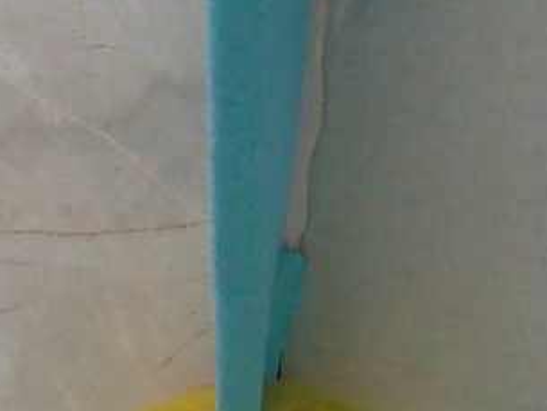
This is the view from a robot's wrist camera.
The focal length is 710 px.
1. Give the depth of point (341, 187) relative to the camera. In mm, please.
Around 89 millimeters.
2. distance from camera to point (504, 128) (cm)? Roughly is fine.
Around 9 centimeters.
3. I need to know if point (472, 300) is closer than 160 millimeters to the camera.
Yes.
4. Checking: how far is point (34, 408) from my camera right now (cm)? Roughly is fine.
Around 10 centimeters.
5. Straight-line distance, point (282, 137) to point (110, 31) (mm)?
Around 26 millimeters.
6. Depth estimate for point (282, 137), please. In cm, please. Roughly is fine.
Around 8 centimeters.
